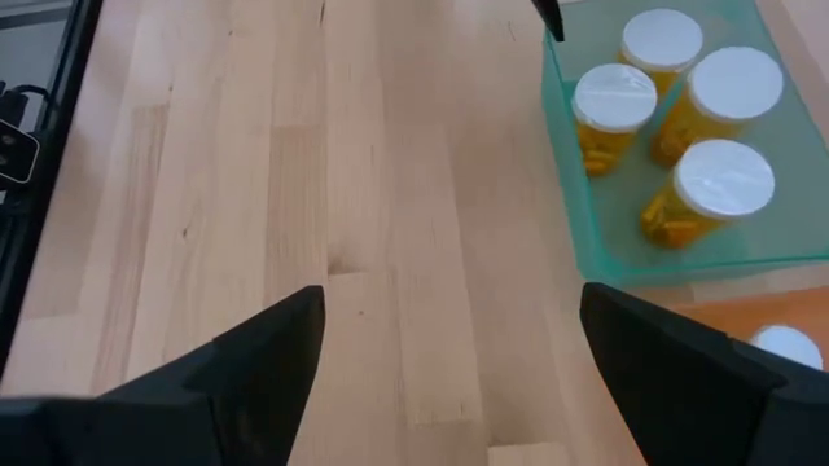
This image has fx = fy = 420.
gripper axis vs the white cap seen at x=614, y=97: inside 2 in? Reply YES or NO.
NO.

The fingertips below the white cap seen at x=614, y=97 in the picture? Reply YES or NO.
YES.

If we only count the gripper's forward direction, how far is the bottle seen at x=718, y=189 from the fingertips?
11.4 cm or so.

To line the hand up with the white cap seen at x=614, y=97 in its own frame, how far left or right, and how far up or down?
You'd move 10.6 cm right and 4.5 cm up.

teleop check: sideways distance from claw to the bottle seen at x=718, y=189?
About 14.8 cm right.

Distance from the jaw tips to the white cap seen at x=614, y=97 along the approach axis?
The white cap seen at x=614, y=97: 15.8 cm.

